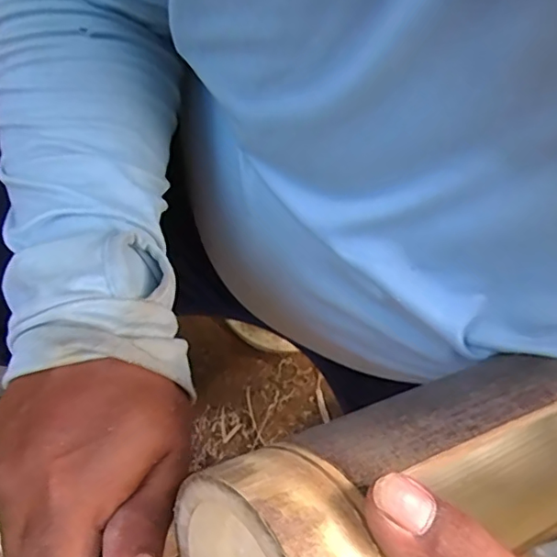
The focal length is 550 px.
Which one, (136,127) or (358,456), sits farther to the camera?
(136,127)

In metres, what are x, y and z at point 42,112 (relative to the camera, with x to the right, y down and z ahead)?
(-0.115, -0.080, 0.267)

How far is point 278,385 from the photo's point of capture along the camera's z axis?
789 mm

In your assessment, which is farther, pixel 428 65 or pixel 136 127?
pixel 136 127

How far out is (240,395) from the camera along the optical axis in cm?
78.1

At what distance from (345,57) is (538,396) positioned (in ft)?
0.465

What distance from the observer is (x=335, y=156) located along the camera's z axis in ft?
0.790

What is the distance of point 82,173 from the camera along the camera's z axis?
0.841 feet

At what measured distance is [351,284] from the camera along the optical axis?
298 millimetres

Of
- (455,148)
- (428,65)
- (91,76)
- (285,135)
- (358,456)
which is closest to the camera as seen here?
(358,456)

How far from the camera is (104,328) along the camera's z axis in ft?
0.725

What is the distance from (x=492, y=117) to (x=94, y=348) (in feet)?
0.539

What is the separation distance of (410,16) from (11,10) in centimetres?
19.6

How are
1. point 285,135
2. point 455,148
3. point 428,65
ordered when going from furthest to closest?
point 285,135 → point 455,148 → point 428,65

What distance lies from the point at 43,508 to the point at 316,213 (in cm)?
17.2

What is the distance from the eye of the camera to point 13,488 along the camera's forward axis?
7.31 inches

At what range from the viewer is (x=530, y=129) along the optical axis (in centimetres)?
20.3

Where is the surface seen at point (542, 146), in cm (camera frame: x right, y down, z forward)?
(8.5, -4.1, 20.5)

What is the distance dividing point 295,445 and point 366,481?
25mm

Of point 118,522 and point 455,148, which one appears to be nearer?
point 118,522

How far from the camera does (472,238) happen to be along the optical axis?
24.5 cm

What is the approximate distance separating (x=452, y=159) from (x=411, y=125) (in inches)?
0.80

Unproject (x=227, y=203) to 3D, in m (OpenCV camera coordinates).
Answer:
(-0.032, -0.043, 0.335)
